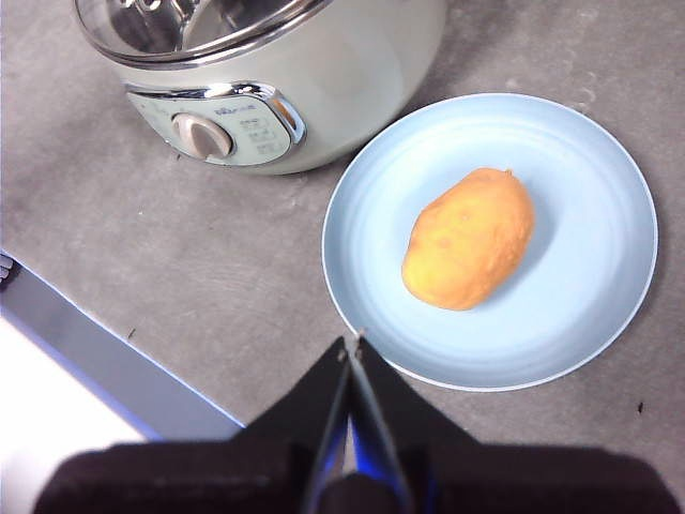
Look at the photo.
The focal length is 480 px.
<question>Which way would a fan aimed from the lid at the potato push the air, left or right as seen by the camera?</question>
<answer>Right.</answer>
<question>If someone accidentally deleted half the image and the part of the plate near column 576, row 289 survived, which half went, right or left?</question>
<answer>Left.</answer>
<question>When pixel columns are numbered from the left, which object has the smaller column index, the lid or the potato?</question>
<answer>The lid.</answer>
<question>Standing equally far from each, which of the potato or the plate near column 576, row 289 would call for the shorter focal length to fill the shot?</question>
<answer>The plate.</answer>
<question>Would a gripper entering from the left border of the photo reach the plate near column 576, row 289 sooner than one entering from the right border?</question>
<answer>No.</answer>
